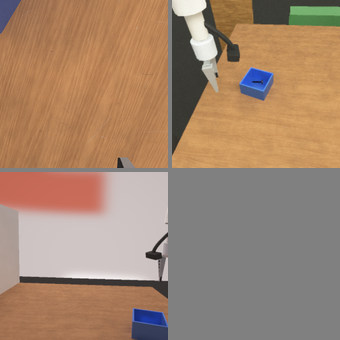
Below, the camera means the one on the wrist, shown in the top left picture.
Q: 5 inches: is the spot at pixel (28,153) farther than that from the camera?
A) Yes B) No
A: A
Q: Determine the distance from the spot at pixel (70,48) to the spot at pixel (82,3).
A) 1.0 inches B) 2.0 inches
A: B
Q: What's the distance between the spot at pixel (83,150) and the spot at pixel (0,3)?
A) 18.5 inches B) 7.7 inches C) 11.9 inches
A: B
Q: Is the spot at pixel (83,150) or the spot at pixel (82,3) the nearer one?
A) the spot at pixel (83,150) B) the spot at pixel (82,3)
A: B
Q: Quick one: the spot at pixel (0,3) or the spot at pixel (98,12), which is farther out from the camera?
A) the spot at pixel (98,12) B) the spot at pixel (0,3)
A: A
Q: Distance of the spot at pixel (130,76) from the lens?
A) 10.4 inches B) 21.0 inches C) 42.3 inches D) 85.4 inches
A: A
